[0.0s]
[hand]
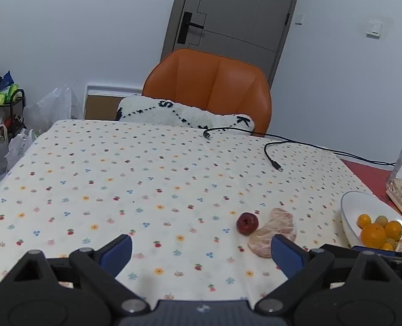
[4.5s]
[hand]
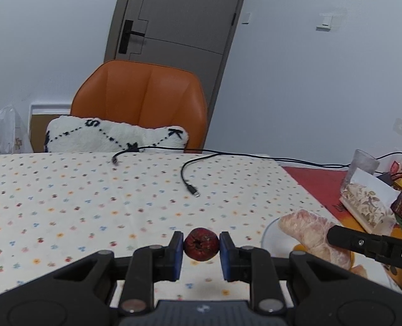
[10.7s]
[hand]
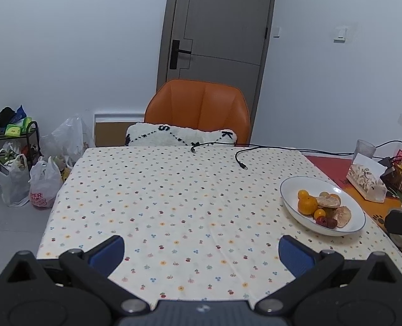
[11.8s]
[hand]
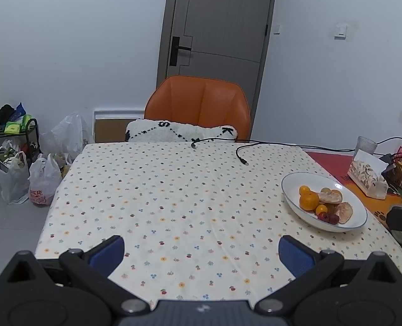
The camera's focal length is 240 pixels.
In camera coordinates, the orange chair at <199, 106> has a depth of 109.2 cm.
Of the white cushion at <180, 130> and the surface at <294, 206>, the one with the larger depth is the white cushion at <180, 130>.
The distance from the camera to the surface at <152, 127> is 97.4 cm.
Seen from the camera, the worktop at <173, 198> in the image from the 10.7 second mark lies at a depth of 46.1 cm.
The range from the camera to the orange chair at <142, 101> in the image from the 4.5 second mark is 81.7 cm.
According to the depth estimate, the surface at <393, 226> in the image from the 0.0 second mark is 28.0 cm from the camera.
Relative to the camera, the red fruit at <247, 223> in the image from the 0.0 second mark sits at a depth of 25.0 cm.
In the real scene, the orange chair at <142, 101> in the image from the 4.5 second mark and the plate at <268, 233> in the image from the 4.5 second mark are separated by 69.6 cm, point to point.
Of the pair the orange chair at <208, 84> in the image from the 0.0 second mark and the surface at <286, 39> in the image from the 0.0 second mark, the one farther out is the surface at <286, 39> in the image from the 0.0 second mark.
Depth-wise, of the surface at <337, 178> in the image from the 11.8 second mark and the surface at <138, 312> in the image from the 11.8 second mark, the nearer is the surface at <138, 312> in the image from the 11.8 second mark.
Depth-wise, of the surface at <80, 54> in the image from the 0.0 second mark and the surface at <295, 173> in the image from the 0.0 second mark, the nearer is the surface at <295, 173> in the image from the 0.0 second mark.
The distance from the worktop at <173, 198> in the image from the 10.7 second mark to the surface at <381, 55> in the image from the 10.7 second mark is 116.9 cm.
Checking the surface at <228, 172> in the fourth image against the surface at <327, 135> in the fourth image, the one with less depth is the surface at <228, 172> in the fourth image.
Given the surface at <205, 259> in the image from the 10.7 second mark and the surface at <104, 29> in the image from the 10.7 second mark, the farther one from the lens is the surface at <104, 29> in the image from the 10.7 second mark.
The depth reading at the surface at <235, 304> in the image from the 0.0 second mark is 5.8 cm.
